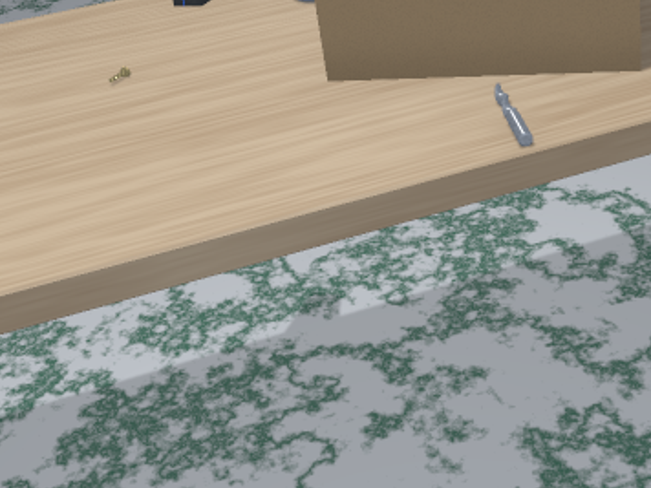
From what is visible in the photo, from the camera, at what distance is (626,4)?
0.73 m

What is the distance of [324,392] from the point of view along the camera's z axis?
162.6 cm

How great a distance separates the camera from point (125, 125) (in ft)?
2.67

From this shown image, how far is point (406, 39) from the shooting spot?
0.79 metres

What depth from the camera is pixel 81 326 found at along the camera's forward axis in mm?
1899

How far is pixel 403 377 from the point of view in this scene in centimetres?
162.5

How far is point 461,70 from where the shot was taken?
0.79 m

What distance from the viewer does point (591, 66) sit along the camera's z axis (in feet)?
2.50

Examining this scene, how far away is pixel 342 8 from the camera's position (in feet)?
2.59
